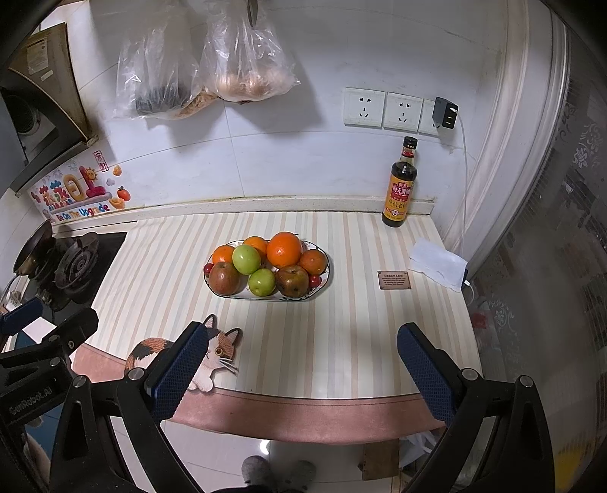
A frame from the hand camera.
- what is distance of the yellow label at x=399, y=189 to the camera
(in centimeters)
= 51.3
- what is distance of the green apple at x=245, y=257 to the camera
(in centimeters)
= 45.3
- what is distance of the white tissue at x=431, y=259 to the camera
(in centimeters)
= 50.4
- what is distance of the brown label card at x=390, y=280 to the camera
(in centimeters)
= 50.2
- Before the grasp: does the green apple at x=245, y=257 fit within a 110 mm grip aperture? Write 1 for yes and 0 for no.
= 1
